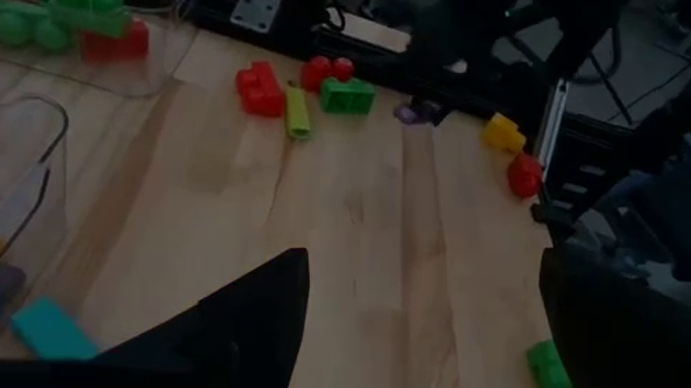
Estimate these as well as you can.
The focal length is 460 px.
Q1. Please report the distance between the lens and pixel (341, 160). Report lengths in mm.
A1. 519 mm.

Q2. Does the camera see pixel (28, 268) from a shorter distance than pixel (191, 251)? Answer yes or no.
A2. Yes.

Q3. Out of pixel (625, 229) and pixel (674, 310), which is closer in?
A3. Pixel (674, 310) is in front.

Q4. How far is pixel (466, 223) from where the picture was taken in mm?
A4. Pixel (466, 223) sits about 510 mm away.

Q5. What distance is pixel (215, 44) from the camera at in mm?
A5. I'd estimate 591 mm.

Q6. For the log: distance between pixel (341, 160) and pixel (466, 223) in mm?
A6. Roughly 159 mm in a straight line.

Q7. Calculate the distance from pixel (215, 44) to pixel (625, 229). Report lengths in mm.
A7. Around 1376 mm, point to point.

